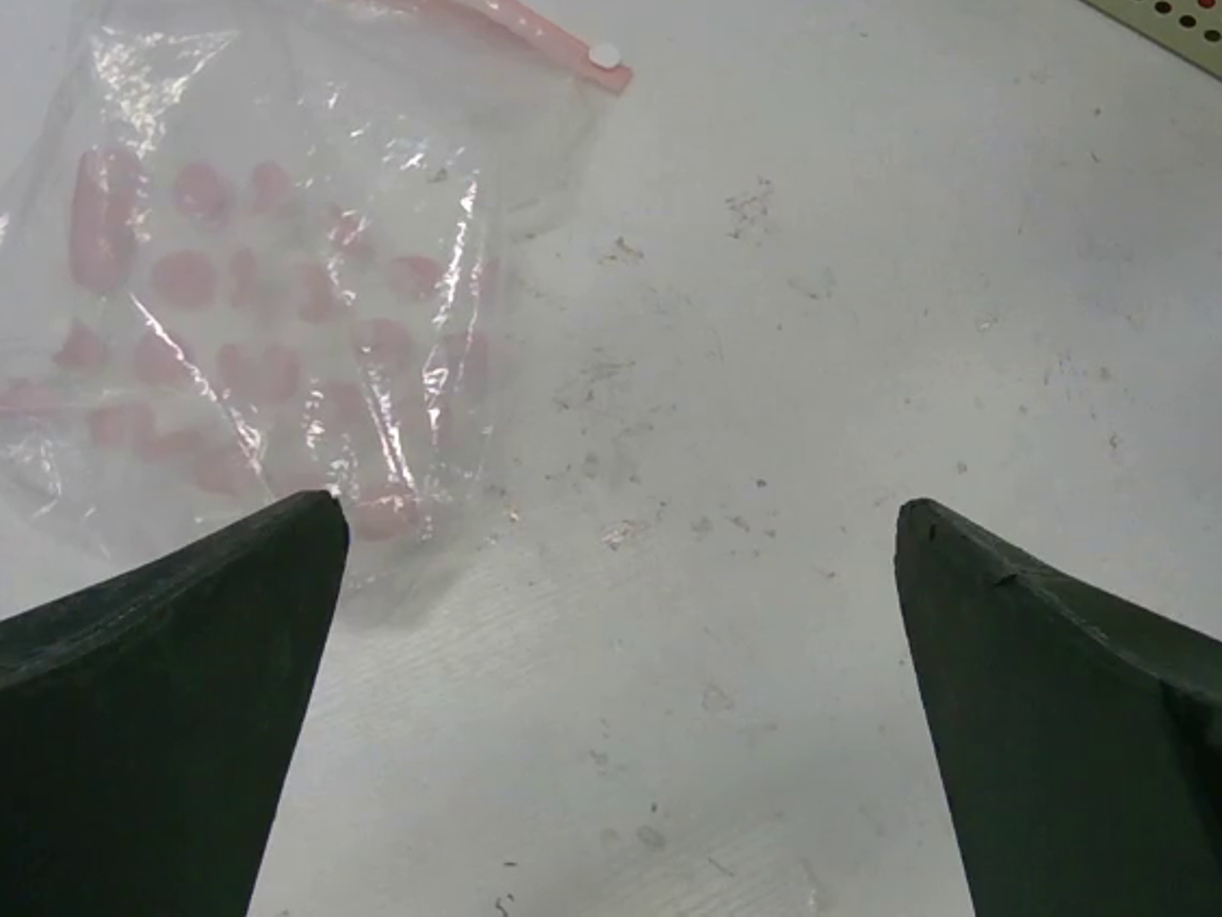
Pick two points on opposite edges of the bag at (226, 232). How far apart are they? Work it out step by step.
Actual span ~ 24.4 cm
Edge pixels: (39, 141), (501, 366)
Span in pixels = sqrt((501 - 39)**2 + (366 - 141)**2) = 514 px
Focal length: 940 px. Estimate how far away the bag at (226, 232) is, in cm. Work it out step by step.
Distance = focal length * actual span / span in pixels = 940 * 24.4 / 514 = 44.6 cm
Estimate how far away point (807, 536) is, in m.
0.413
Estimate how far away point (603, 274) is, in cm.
44.3
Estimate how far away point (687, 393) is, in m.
0.428
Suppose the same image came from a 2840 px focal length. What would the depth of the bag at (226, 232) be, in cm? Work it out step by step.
Distance = focal length * actual span / span in pixels = 2840 * 24.4 / 514 = 134.8 cm
